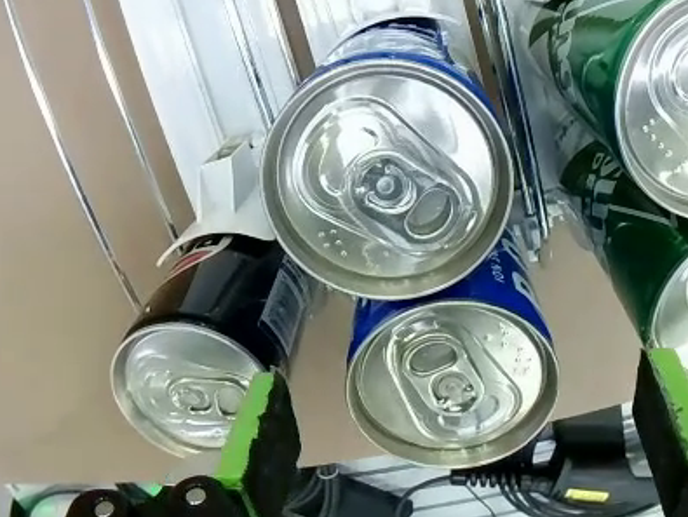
1. Camera-to-pixel <227, 223> range, in millimeters? Just the number.
220
2. How far are pixel <540, 495> and pixel <551, 131> from each other, in millimeters? Just the number.
420
3. Find the distance between pixel <458, 281> and the camera. In millimeters, please. Just the number.
142
4. Give me the depth of pixel <593, 37>. In millimeters, please. Just the number.
130
5. i need the depth for pixel <197, 258>
In millimeters, please. Just the number.
206
6. Does the camera see pixel <551, 131> from a shorter distance than pixel <169, 413>?
no
